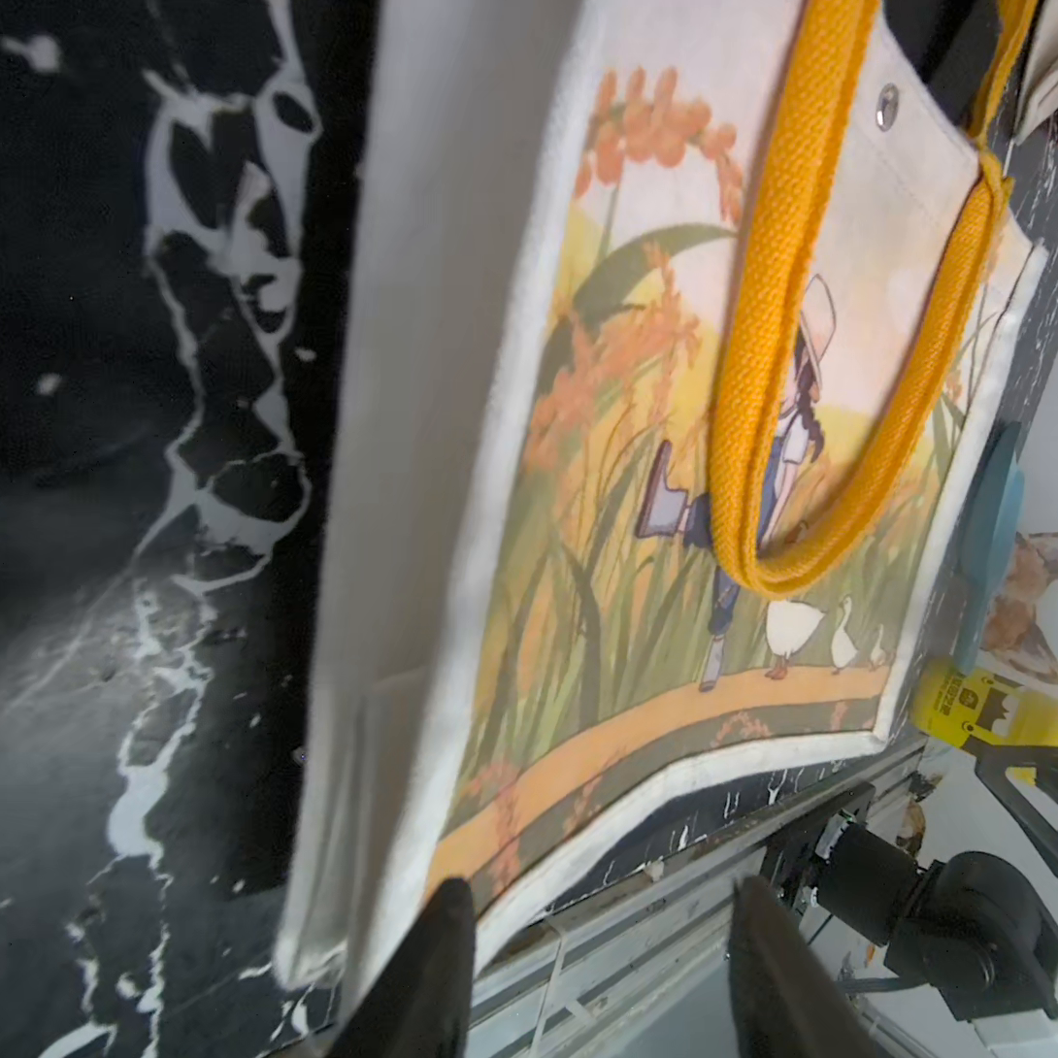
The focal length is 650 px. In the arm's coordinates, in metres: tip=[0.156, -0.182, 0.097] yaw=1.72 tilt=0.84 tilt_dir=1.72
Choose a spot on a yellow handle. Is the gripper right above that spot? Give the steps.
Yellow handle: at (754, 374)
Where the gripper would land: (426, 752)
Gap right in the picture ≈ 0.110 m
Gap up in the picture ≈ 0.046 m
Picture right, in the arm's axes = (cos(yaw), sin(yaw)) = (cos(1.72), sin(1.72)) = (-0.149, 0.989)
Picture up, in the arm's axes = (-sin(yaw), cos(yaw)) = (-0.989, -0.149)
Move = gap right × picture right + gap up × picture up = 0.110 × (-0.149, 0.989) + 0.046 × (-0.989, -0.149) = (-0.062, 0.102) m
New position = tip + move = (0.156, -0.182) + (-0.062, 0.102) = (0.094, -0.080) m
Length of the move = √((-0.062)² + 0.102²) = 0.119 m
Lined up (within 0.02 m)? 0.119 ≥ 0.02, so no
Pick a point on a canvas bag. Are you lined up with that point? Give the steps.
Canvas bag: at (553, 677)
Where the gripper would land: (426, 752)
Gap right in the picture ≈ 0.045 m
Gap up in the picture ≈ -0.017 m, after correcting for the viewing angle (in raw pixels, the point is above the landing spot)
Picture right, in the arm's axes = (cos(yaw), sin(yaw)) = (cos(1.72), sin(1.72)) = (-0.149, 0.989)
Picture up, in the arm's axes = (-sin(yaw), cos(yaw)) = (-0.989, -0.149)
Move = gap right × picture right + gap up × picture up = 0.045 × (-0.149, 0.989) + (-0.017) × (-0.989, -0.149) = (0.010, 0.047) m
New position = tip + move = (0.156, -0.182) + (0.010, 0.047) = (0.166, -0.135) m
Length of the move = √(0.010² + 0.047²) = 0.048 m
Lined up (within 0.02 m)? 0.048 ≥ 0.02, so no
